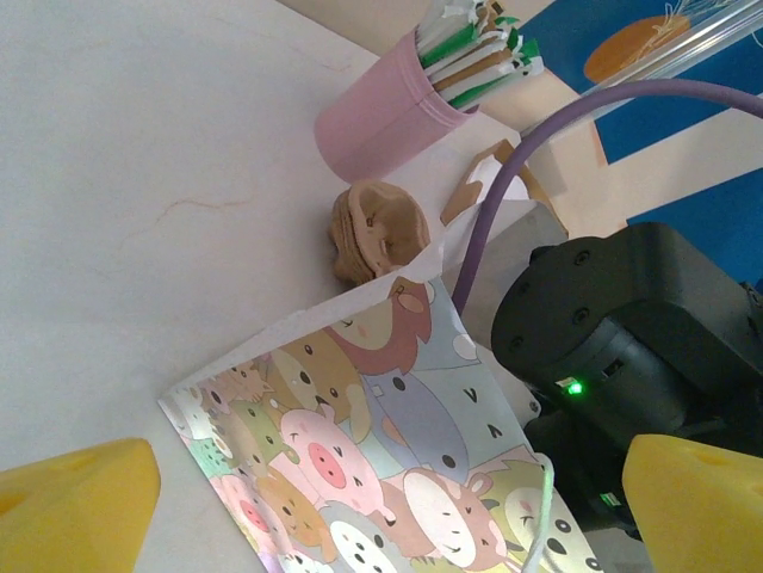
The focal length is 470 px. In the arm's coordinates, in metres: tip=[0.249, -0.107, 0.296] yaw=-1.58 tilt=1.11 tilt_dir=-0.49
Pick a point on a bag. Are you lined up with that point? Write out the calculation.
Bag: at (358, 454)
Spot straight below the gripper: (69, 503)
Offset right in the image ~ 0.077 m
Offset up in the image ~ 0.018 m
Image right, in the arm's axes = (cos(yaw), sin(yaw)) = (cos(-1.58), sin(-1.58)) = (-0.009, -1.000)
Image up, in the arm's axes = (-sin(yaw), cos(yaw)) = (1.000, -0.009)
Move = offset right * image right + offset up * image up = 0.077 * (-0.009, -1.000) + 0.018 * (1.000, -0.009) = (0.017, -0.077) m
Goal = tip + move = (0.249, -0.107) + (0.017, -0.077) = (0.266, -0.184) m
Distance to move = sqrt(0.017**2 + (-0.077)**2) = 0.079 m
Lined up (within 0.02 m)? 0.079 >= 0.02, so no
